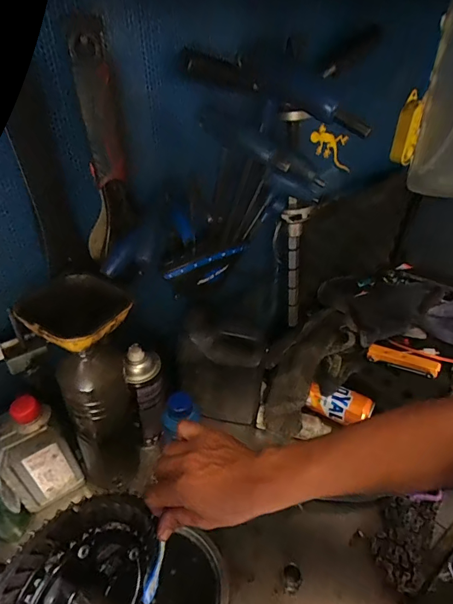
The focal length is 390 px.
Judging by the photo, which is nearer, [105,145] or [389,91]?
[105,145]

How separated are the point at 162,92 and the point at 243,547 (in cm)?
55.2

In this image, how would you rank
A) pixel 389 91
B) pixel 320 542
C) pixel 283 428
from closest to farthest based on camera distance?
pixel 320 542, pixel 283 428, pixel 389 91

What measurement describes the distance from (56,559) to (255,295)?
475mm

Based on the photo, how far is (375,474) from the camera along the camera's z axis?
0.399 m

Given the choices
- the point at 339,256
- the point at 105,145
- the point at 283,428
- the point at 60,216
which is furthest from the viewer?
the point at 339,256

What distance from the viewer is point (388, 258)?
883 millimetres

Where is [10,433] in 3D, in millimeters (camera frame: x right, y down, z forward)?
(-252, 153, 457)

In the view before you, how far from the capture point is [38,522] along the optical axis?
53.3 cm

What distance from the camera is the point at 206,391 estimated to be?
624 millimetres

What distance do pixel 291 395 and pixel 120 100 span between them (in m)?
0.482

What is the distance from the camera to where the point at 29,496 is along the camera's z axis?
1.683 feet

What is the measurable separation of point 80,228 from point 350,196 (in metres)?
0.502

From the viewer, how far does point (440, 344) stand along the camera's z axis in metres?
0.685

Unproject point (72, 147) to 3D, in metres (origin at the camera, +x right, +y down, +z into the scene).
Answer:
(-0.153, -0.153, 0.390)

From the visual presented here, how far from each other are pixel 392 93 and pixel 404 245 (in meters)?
0.304

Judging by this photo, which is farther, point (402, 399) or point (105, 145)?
point (402, 399)

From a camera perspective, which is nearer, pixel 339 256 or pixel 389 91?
pixel 389 91

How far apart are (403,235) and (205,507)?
686 mm

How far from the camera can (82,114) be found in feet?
1.210

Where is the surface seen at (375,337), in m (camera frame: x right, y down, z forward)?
(0.262, 0.063, 0.692)

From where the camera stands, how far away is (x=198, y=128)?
0.436 meters

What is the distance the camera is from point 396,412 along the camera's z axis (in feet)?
1.369
